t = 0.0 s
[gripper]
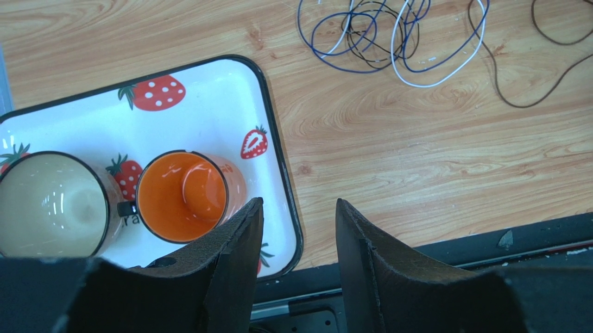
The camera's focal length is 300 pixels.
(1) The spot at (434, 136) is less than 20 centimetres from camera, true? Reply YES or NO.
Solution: NO
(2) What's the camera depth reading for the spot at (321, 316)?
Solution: Close to 35.0 centimetres.
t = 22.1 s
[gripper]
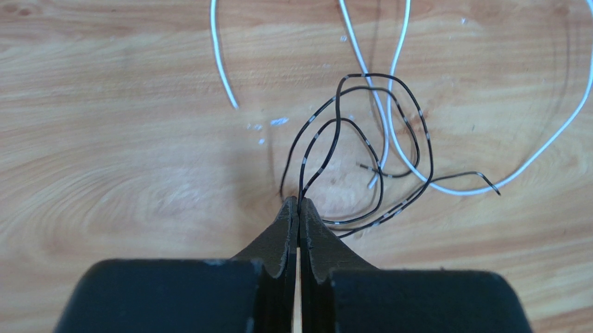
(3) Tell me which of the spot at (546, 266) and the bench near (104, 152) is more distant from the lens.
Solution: The spot at (546, 266) sits farther back.
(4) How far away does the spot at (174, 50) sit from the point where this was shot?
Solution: Approximately 14.1 centimetres.
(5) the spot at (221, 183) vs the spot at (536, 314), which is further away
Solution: The spot at (536, 314) is the farther one.
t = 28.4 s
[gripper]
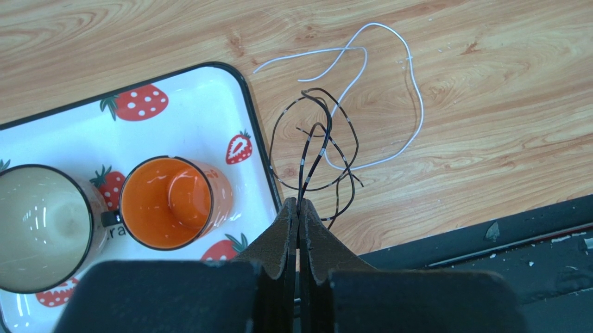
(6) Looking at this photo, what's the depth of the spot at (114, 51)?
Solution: Approximately 37.3 centimetres.
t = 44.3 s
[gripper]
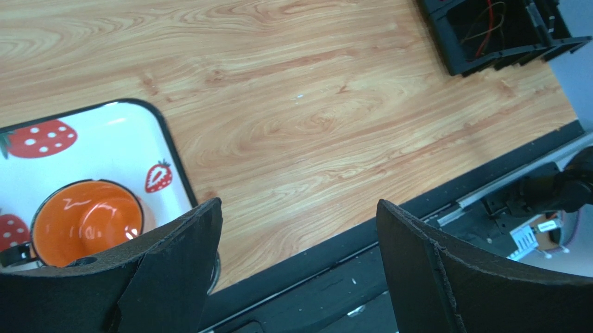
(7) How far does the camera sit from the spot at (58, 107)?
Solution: The camera is 36.3 centimetres from the spot at (58, 107).
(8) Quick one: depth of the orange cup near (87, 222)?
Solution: I'd say 33.3 centimetres.
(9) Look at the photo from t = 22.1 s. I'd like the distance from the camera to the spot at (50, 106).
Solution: Its depth is about 13.5 centimetres.
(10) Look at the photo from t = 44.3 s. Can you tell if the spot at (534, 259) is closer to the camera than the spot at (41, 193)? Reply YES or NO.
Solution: NO
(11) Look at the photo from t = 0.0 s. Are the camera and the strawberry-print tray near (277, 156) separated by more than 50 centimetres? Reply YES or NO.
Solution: NO
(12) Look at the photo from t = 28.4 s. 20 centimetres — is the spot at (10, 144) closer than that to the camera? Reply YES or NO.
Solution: NO
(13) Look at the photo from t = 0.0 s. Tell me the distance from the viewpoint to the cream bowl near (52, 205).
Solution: It's roughly 34.6 centimetres from the lens.
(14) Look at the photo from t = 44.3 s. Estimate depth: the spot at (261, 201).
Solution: The depth is 40.7 centimetres.
